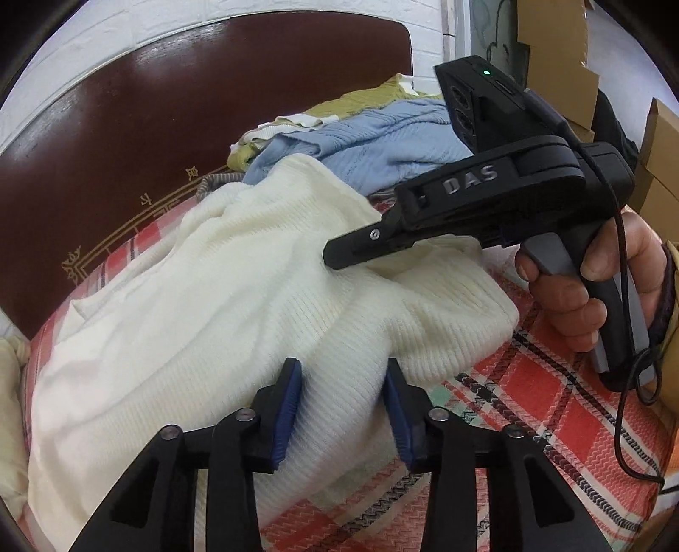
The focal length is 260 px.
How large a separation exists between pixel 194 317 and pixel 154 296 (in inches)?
1.82

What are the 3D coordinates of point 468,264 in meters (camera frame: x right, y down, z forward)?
(0.065, -0.016, 0.122)

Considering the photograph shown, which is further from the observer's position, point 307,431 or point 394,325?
point 394,325

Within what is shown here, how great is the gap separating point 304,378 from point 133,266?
0.192 metres

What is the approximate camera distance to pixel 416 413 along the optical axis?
0.076m

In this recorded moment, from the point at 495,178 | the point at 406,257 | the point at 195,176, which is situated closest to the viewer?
the point at 495,178

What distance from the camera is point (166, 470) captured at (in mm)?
46

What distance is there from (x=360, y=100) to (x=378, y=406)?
1.201 ft

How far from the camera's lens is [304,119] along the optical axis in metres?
0.248

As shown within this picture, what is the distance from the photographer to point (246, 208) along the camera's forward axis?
0.170 meters

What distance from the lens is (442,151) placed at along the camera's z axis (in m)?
0.241

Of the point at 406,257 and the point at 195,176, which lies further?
the point at 195,176

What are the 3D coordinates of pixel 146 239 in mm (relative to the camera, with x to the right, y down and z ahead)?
(-224, -65, 234)

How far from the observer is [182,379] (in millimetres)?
108

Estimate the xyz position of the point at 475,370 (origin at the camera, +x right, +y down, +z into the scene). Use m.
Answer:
(0.071, 0.039, 0.122)

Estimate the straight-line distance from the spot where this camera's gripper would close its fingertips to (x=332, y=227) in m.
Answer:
0.085

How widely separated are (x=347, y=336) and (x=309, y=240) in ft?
0.231

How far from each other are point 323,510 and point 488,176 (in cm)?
14.3

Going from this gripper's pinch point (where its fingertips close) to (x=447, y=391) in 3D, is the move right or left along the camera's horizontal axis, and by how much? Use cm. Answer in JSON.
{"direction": "right", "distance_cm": 5.3}

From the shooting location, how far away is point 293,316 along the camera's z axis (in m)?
0.126

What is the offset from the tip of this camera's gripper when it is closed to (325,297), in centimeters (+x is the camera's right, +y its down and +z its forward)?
(-0.8, -3.4, 0.0)

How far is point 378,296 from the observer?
0.394 feet

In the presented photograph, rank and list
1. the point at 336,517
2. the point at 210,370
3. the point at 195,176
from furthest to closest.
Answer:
1. the point at 195,176
2. the point at 210,370
3. the point at 336,517

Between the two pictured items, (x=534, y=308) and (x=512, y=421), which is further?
(x=534, y=308)

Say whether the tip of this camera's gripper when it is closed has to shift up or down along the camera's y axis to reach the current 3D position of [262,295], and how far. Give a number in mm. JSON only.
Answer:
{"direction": "up", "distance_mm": 35}

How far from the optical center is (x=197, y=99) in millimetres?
220

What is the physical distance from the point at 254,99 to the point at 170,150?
0.131 m
